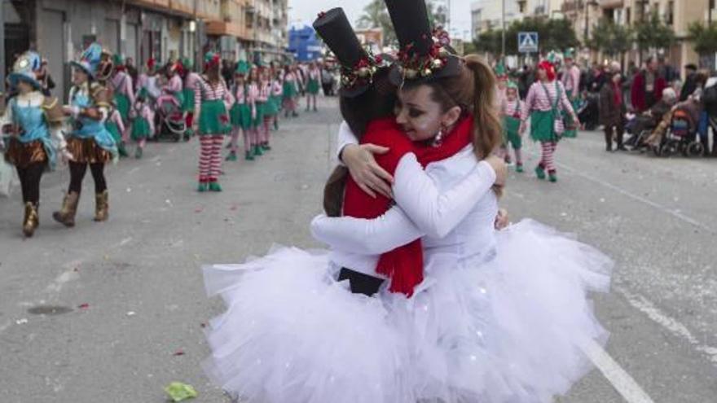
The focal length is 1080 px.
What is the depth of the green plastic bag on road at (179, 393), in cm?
577.0
